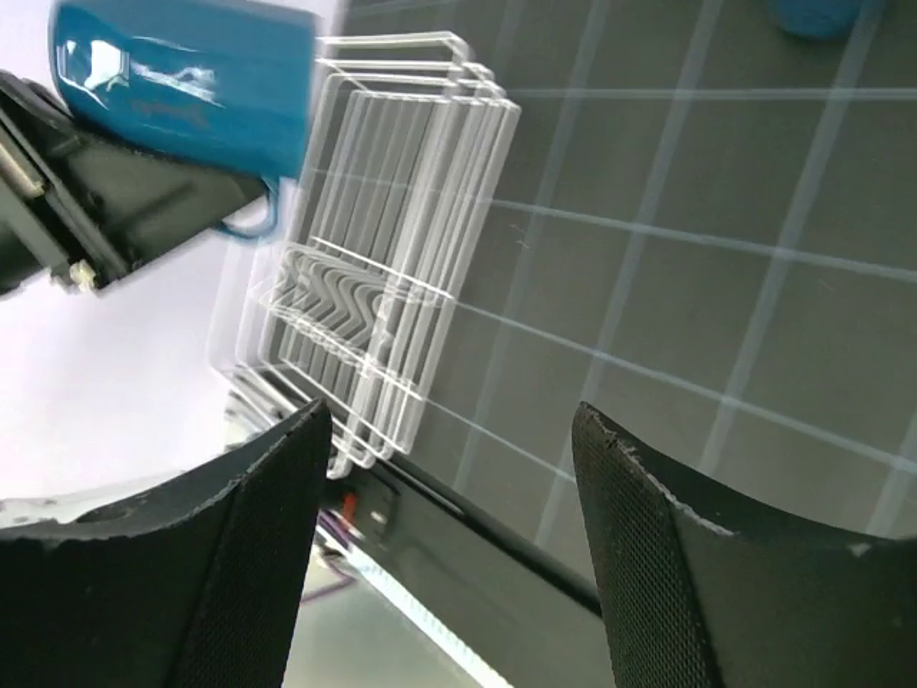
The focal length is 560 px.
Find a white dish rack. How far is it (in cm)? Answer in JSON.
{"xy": [348, 300], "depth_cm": 70.0}
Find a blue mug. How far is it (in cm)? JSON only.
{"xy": [195, 79], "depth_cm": 24.8}
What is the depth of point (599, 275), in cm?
47.7
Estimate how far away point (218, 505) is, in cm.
8.1
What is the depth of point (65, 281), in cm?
25.1
